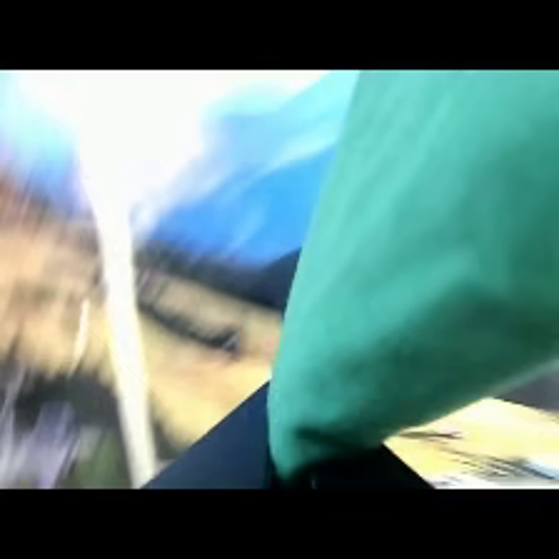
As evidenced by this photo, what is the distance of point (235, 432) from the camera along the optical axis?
0.417 feet

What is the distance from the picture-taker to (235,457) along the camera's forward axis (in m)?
0.115

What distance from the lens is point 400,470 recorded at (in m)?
0.112

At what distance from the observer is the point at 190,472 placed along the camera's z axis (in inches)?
4.30

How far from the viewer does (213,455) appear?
0.115 meters

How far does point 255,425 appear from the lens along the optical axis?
5.23 inches

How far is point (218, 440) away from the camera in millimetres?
123

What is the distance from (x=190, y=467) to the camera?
0.112 metres
